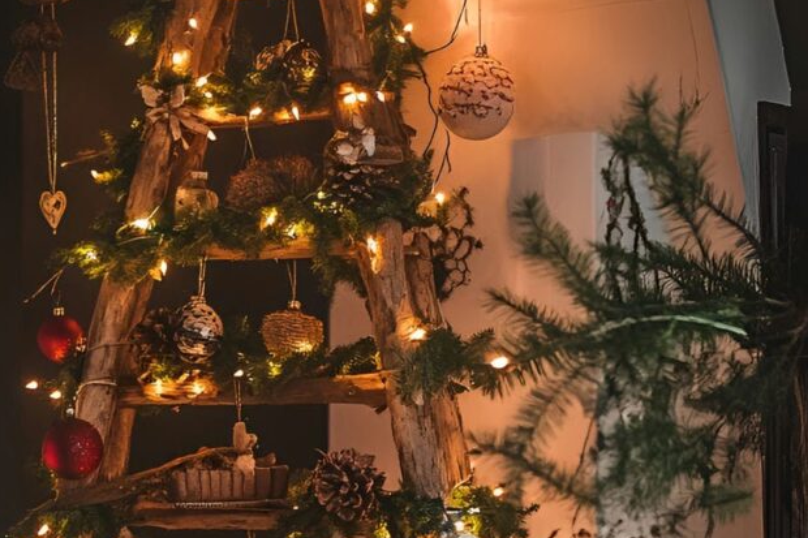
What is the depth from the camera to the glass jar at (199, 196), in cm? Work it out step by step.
Edges: (196, 170), (196, 216)
Real size across the view ~ 9.0 cm
Size in pixels = 216 - 170 = 46 px
Focal length ~ 1760 px
Distance = focal length * real size / size in pixels = 1760 * 9.0 / 46 = 344.3 cm
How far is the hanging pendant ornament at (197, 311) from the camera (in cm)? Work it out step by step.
Edges: (206, 259), (191, 365)
Real size across the view ~ 20.4 cm
Size in pixels = sqrt((206 - 191)**2 + (365 - 259)**2) = 107 px
Distance = focal length * real size / size in pixels = 1760 * 20.4 / 107 = 335.6 cm
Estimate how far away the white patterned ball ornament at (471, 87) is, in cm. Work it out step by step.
Edges: (477, 45), (477, 142)
Real size across the view ~ 18.6 cm
Size in pixels = 142 - 45 = 97 px
Distance = focal length * real size / size in pixels = 1760 * 18.6 / 97 = 337.5 cm
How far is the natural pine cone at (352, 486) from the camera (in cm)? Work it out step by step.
Edges: (309, 486), (384, 486)
Real size across the view ~ 13.6 cm
Size in pixels = 384 - 309 = 75 px
Distance = focal length * real size / size in pixels = 1760 * 13.6 / 75 = 319.1 cm
